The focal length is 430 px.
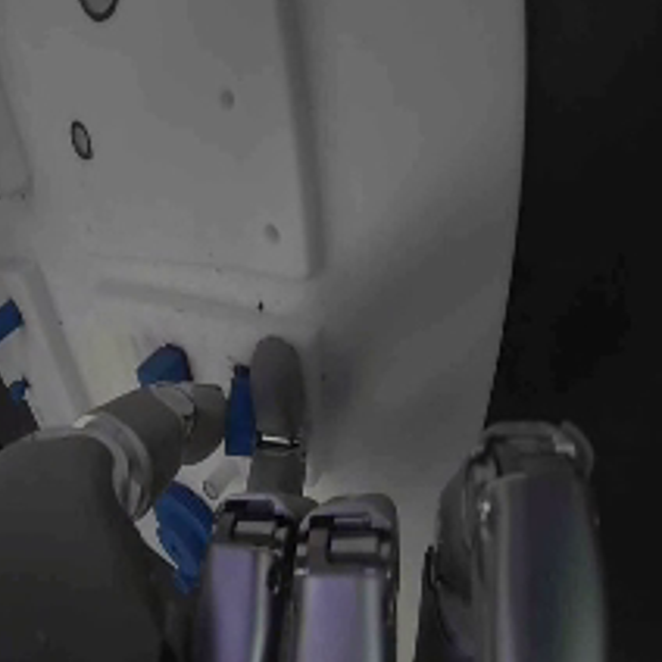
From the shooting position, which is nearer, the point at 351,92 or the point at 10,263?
the point at 351,92

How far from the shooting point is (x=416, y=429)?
131 mm

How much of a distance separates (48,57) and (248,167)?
0.089 metres

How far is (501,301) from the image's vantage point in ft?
0.342

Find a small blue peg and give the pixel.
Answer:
(238, 404)

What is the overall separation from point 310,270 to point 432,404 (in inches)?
1.81

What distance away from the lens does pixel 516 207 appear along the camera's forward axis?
0.095 metres

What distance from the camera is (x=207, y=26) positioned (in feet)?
0.319

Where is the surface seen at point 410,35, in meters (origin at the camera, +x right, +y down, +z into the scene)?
(0.020, -0.051, 0.089)

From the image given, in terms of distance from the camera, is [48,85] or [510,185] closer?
[510,185]

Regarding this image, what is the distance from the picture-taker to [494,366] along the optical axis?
0.112 meters

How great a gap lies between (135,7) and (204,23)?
2.5 cm

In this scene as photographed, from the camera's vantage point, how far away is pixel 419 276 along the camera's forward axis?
4.40 inches

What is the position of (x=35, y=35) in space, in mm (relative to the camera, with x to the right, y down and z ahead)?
(-96, -95, 122)

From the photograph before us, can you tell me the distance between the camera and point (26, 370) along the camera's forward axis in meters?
0.256

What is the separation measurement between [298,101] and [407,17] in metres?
0.030

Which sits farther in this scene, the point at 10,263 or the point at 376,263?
the point at 10,263

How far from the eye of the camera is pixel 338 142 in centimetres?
10.7
